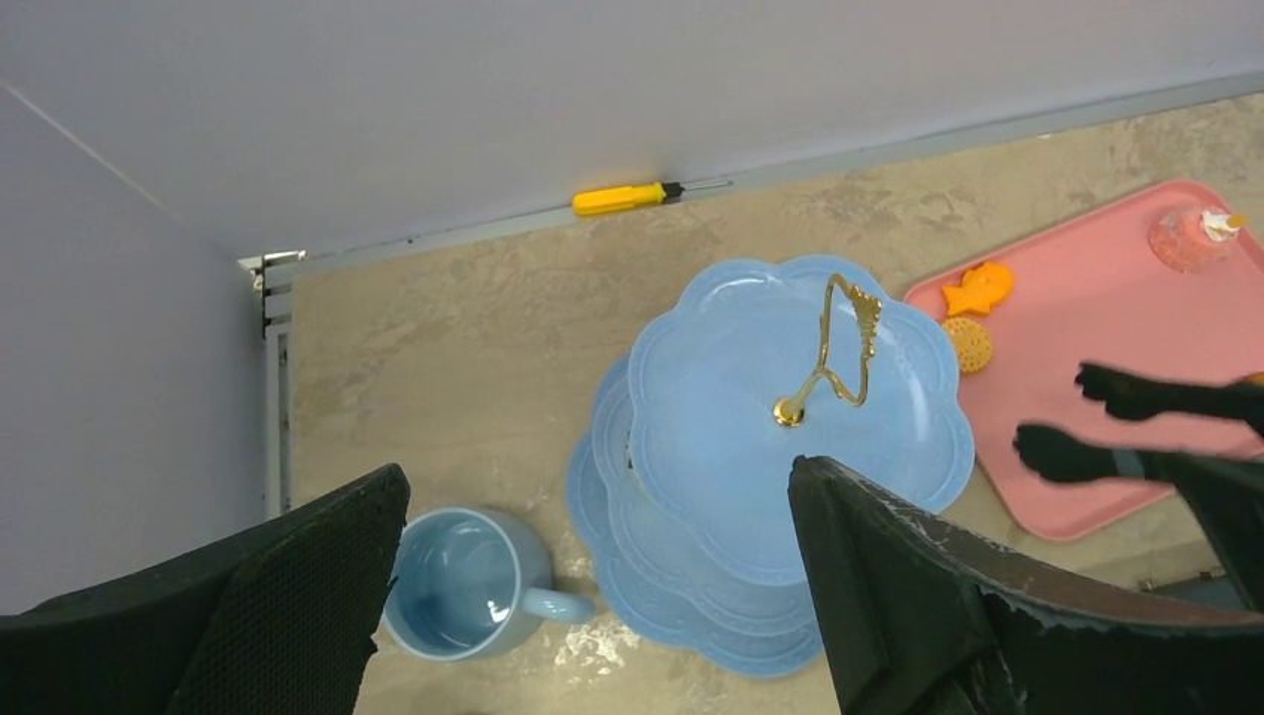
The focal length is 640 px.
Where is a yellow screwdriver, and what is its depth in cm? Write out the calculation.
Location: (598, 201)
Endpoints: (572, 206), (730, 183)
Span in pixels = sqrt((730 - 572)^2 + (206 - 183)^2) = 160 px
True span ≈ 14.7 cm
Distance = focal length * true span / span in pixels = 640 * 14.7 / 160 = 58.8 cm
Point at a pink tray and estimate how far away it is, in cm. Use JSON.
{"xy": [1103, 306], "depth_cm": 52.2}
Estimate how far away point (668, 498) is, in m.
0.286
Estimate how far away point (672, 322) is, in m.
0.314
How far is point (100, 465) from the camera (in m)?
0.395
